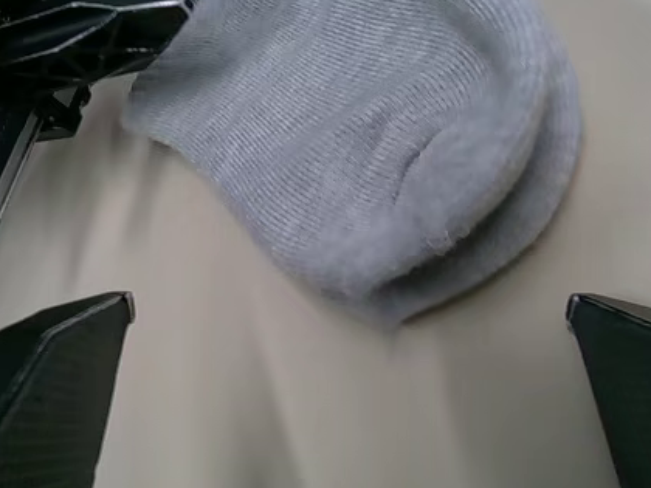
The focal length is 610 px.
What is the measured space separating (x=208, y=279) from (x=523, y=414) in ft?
0.346

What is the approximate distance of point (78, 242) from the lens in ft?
0.836

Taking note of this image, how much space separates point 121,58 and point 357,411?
0.128 m

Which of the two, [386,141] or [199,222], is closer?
[386,141]

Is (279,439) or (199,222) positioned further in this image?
(199,222)

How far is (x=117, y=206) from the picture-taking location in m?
0.243

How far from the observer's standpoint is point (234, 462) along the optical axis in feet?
0.485

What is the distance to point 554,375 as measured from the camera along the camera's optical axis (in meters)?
0.103

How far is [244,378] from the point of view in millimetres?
156

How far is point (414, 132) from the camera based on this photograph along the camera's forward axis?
124 millimetres

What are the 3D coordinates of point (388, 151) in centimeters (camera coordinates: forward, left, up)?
(12.8, -1.3, 1.9)

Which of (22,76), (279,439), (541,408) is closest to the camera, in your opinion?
(541,408)

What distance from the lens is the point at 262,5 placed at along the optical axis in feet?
0.613

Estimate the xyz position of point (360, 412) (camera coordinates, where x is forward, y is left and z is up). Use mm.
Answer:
(128, -7, -36)

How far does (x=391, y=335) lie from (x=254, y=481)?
0.163 ft

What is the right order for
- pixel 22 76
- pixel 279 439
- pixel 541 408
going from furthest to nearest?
pixel 22 76 → pixel 279 439 → pixel 541 408

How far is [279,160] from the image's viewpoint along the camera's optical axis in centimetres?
15.7

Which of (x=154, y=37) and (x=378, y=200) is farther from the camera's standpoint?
(x=154, y=37)

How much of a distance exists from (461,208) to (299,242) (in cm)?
4.6

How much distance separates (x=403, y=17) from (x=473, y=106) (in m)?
0.037

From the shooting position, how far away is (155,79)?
223 mm

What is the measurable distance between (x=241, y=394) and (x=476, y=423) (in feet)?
0.218

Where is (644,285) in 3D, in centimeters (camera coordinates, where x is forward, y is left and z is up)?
(9.9, -5.2, -0.7)
